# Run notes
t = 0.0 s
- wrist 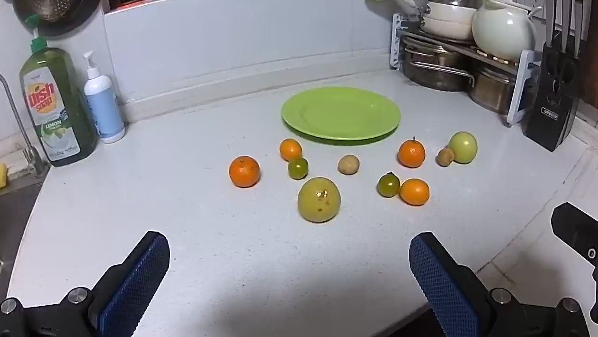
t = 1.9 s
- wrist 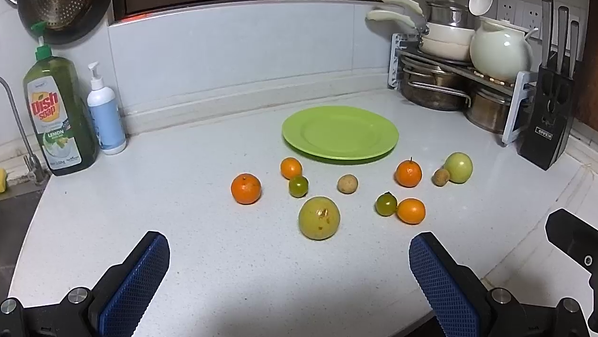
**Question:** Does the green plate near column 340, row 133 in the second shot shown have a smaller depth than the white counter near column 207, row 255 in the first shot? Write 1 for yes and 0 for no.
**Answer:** 0

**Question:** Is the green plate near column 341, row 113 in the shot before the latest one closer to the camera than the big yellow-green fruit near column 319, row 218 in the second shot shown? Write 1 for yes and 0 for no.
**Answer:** 0

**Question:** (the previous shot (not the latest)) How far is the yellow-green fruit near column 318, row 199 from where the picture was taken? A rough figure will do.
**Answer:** 12 inches

